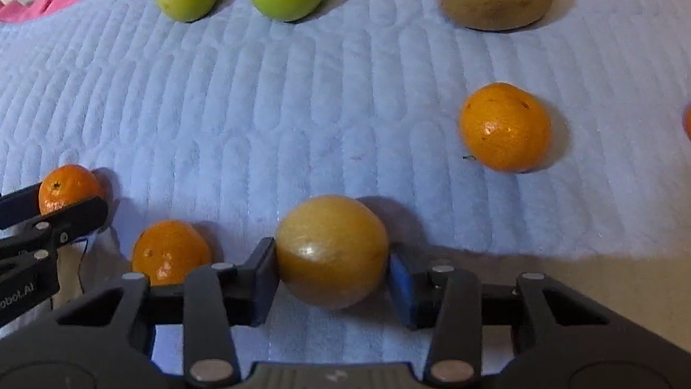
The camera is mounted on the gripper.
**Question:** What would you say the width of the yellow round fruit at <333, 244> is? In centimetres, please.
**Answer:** 3.4

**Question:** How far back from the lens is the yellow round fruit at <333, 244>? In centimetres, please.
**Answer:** 11.8

